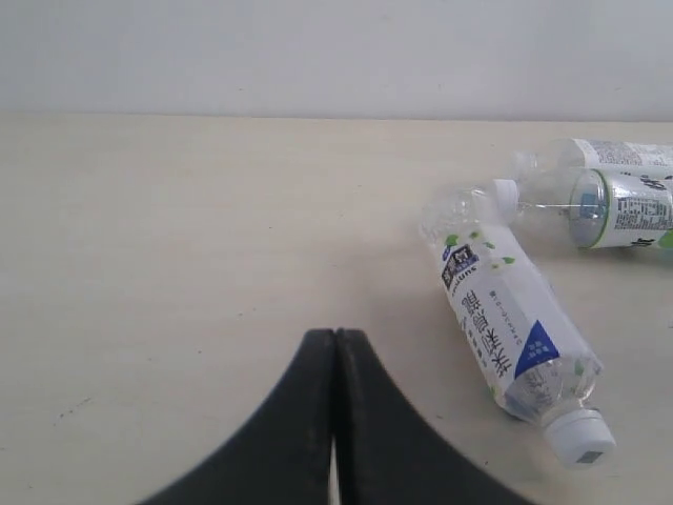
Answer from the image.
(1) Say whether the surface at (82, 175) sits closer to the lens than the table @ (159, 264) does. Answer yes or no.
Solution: No.
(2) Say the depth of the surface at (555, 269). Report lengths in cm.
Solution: About 44.2 centimetres.
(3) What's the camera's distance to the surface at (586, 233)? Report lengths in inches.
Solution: About 17.7 inches.
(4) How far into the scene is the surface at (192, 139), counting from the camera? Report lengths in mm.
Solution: About 600 millimetres.
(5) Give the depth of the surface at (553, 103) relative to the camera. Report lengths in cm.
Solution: About 70.5 centimetres.
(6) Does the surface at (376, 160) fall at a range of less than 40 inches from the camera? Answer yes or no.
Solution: Yes.
